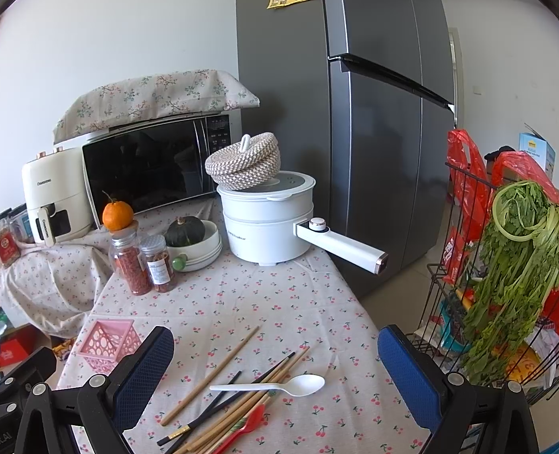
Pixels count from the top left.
What's the length of the vector from the white plastic spoon near <275, 386> to the spot at <85, 153>? Tell me briefly.
Around 74.4 centimetres, point to point.
How far is the spot at <472, 240> located from the spot at <284, 256>? Tell me briefly.
Around 42.9 centimetres, point to point.
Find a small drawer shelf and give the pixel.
I'd need a view that shows the small drawer shelf, and this one doesn't.
How far away from the viewer does the spot at <193, 383> sit? Tell me briefly.
The camera is 31.5 centimetres from the spot at <193, 383>.
Please report the distance between the lens and the fridge near <374, 137>. Tell me briefly.
Close to 55.8 centimetres.
